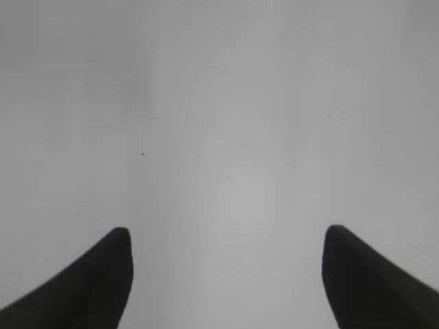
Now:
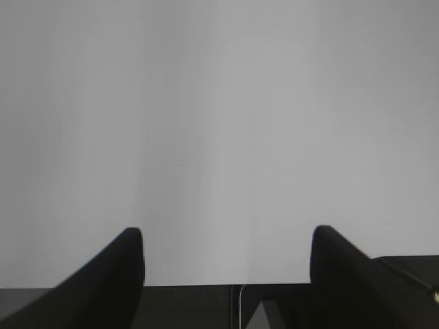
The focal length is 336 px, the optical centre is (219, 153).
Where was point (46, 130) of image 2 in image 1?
out of view
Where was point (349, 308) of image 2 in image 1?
on the gripper
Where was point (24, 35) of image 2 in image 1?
out of view
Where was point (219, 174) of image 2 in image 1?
out of view
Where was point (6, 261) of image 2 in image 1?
out of view
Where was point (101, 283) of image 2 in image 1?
on the gripper
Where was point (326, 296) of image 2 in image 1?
on the gripper
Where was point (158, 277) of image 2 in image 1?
out of view
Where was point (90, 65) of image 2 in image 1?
out of view
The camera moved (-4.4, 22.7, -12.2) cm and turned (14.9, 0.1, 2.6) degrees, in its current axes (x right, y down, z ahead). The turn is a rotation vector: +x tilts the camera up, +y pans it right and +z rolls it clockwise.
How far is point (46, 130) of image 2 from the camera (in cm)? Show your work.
Match in image 1: out of view, so can't triangulate
Depth by eye ≈ 37.4 cm
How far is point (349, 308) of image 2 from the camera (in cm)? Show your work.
Match in image 1: it moves with the camera, so can't triangulate
Depth by eye ≈ 9.0 cm
